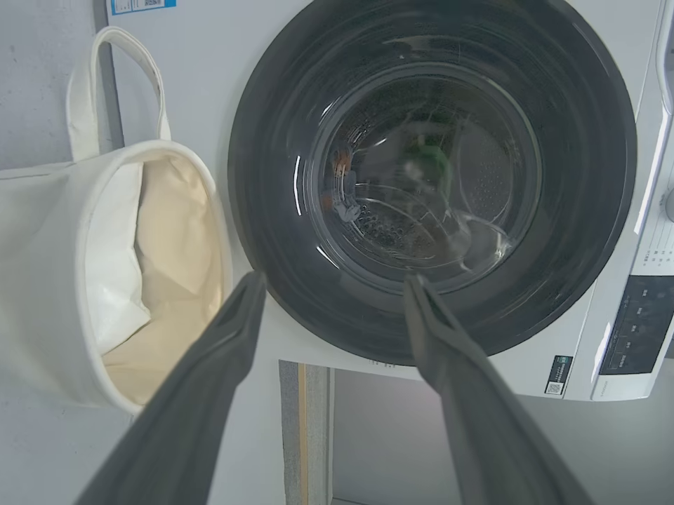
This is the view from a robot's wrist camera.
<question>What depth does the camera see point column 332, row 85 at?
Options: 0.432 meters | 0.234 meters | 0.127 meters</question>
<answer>0.432 meters</answer>
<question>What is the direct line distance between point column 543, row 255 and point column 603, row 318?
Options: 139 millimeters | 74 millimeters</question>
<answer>139 millimeters</answer>
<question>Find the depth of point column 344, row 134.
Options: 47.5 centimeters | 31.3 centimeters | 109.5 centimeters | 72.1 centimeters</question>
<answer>47.5 centimeters</answer>
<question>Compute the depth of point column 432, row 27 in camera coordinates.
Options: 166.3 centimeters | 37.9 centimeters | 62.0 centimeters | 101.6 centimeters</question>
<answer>37.9 centimeters</answer>
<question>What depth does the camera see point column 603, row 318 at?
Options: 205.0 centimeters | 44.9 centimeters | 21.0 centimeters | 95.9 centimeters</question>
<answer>44.9 centimeters</answer>
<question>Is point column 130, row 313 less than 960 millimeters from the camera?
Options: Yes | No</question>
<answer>Yes</answer>
